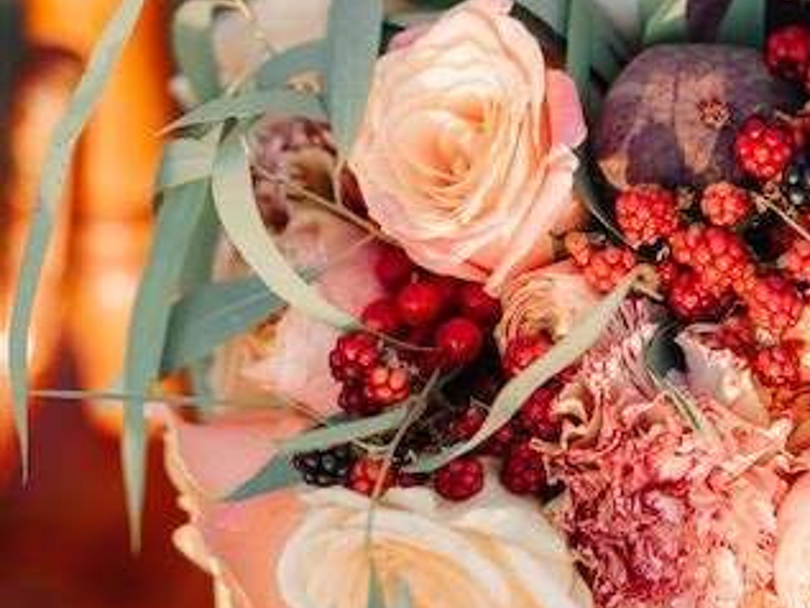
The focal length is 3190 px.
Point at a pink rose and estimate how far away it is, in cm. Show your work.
Position in the image: (471, 146)
Edge pixels: (466, 1), (491, 292)
Apparent size = √((491 - 466)² + (292 - 1)²) = 292 px
Actual size ≈ 6.2 cm
Distance = focal length · actual size / apparent size = 3190 · 6.2 / 292 = 67.7 cm
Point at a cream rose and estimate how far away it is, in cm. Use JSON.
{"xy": [458, 606], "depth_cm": 67.2}
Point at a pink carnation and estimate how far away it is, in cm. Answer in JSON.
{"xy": [668, 512], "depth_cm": 66.5}
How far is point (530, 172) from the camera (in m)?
0.680
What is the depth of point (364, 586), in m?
0.678
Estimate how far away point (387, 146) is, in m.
0.687
